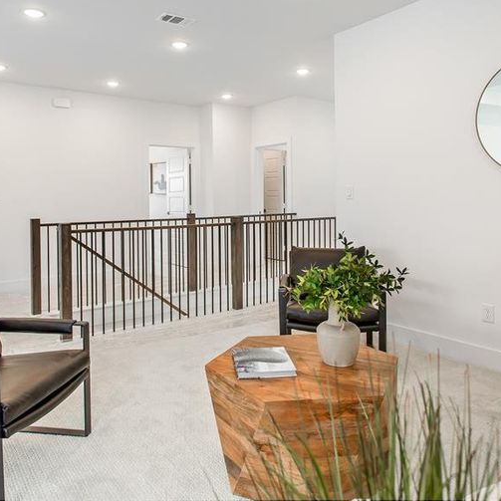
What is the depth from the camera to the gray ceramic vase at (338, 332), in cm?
202.1
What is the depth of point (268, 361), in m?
2.016
